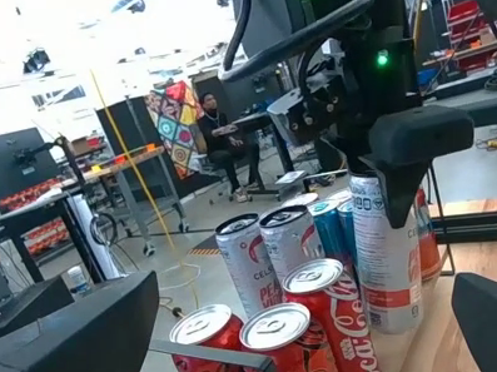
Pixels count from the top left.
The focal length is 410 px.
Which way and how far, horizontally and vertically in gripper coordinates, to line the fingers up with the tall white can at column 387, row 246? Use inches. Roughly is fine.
4 to the right; 4 down
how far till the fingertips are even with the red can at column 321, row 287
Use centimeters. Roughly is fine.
19
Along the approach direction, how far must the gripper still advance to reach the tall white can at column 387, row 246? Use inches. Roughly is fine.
9
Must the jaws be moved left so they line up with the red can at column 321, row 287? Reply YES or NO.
NO
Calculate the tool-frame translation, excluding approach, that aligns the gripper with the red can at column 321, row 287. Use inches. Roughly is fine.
1 to the right; 4 down
